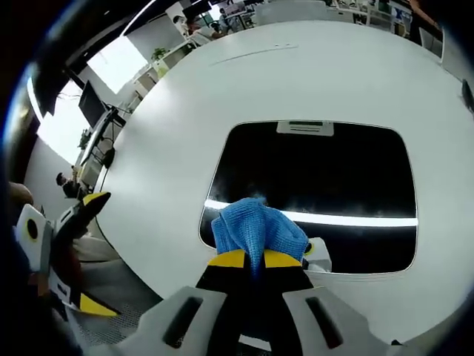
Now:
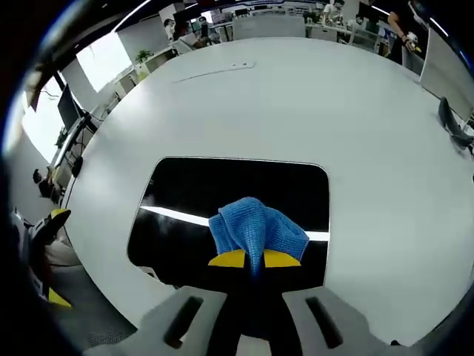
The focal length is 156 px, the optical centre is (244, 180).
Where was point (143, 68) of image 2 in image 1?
[161, 64]
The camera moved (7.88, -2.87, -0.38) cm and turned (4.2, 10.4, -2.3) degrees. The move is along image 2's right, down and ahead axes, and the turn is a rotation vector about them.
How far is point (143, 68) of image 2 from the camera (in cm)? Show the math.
In image 1: (161, 64)
Lens distortion: too large to triangulate
Depth by eye ≈ 233.8 cm
